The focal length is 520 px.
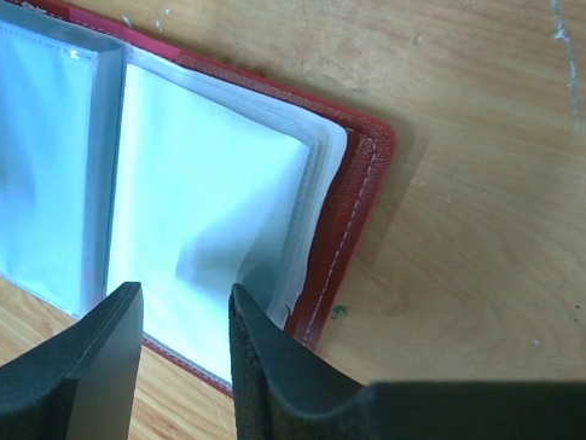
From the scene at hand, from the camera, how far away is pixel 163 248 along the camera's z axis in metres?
0.155

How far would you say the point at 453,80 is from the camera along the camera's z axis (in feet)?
0.368

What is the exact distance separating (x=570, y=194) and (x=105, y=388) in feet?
0.317

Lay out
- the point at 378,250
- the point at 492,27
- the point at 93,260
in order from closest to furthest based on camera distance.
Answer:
the point at 492,27
the point at 378,250
the point at 93,260

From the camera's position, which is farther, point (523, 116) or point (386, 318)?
point (386, 318)

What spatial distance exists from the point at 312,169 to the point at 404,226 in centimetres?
2.5

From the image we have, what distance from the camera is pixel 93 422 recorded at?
0.080 meters

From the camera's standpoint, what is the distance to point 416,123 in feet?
0.389

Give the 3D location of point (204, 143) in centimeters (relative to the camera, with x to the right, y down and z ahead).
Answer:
(-2.3, -2.0, 13.5)

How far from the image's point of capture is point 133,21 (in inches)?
5.43

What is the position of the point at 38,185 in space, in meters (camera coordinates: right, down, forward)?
(-0.084, -0.012, 0.161)

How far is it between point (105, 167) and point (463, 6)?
10.2 centimetres

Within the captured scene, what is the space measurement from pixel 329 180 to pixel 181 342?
0.261 ft

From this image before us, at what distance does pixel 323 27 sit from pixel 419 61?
0.073 feet

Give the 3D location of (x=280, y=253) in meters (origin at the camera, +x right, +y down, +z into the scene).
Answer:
(-0.004, 0.009, 0.137)

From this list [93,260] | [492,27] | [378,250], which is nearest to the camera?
[492,27]

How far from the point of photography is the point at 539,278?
0.393 ft

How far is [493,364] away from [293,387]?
73 mm

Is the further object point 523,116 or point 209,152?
point 209,152

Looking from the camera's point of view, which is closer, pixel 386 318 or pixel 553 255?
pixel 553 255

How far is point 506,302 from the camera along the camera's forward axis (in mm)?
124

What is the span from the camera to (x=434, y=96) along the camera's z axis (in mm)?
115

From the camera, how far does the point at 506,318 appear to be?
0.413 feet
